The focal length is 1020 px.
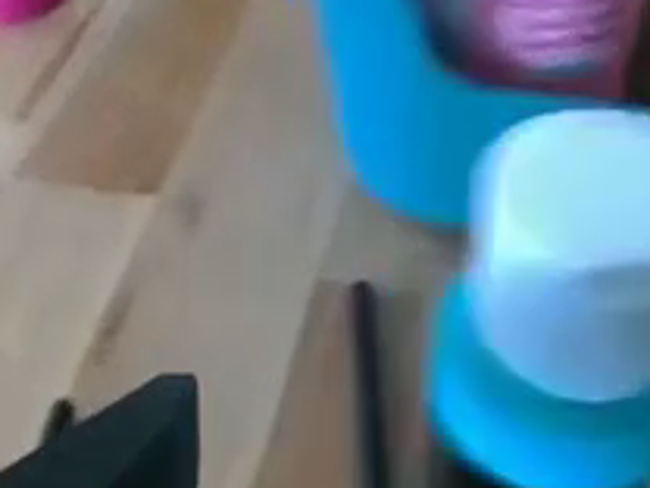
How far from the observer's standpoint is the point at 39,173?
258 mm

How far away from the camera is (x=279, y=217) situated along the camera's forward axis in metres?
0.24

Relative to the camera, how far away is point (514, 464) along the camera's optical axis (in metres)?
0.12

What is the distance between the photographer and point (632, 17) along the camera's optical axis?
207mm

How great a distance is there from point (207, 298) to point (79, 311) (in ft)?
0.09

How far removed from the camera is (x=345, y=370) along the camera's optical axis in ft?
0.70

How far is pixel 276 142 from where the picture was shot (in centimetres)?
26.6

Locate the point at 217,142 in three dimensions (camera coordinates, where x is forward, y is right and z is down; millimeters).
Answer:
(266, -28, -26)

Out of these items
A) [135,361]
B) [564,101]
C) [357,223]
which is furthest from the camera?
[357,223]

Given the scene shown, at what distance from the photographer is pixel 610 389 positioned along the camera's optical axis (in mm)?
111

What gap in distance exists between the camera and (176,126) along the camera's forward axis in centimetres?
27.1

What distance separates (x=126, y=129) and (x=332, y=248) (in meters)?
0.07

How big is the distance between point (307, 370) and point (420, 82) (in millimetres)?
64

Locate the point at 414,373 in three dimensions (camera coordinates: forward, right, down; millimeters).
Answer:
(211, 19, 27)

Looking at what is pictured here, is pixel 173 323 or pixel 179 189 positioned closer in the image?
pixel 173 323

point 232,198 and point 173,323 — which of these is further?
point 232,198

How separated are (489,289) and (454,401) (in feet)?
0.07
